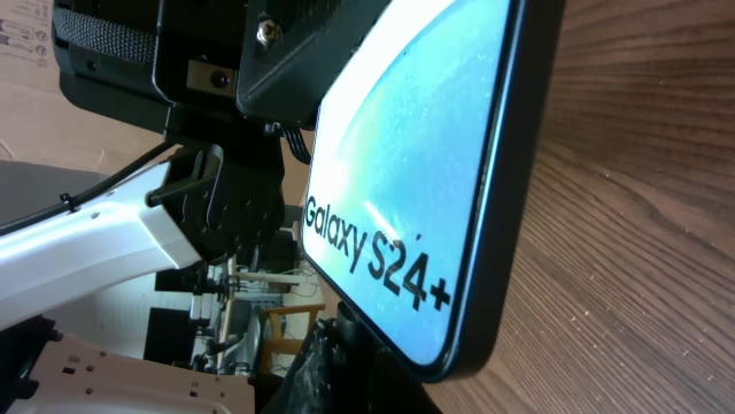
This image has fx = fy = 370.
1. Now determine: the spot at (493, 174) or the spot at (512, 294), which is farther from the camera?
the spot at (512, 294)
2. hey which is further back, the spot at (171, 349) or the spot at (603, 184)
the spot at (171, 349)
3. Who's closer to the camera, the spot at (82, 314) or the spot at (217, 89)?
the spot at (217, 89)
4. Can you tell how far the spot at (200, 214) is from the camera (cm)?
roughly 22.5 cm
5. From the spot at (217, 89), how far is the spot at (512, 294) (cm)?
roughly 25.8 cm
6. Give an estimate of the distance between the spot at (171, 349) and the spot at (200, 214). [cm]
roughly 280.0 cm
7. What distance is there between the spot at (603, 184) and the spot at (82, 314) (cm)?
roughly 358.4 cm
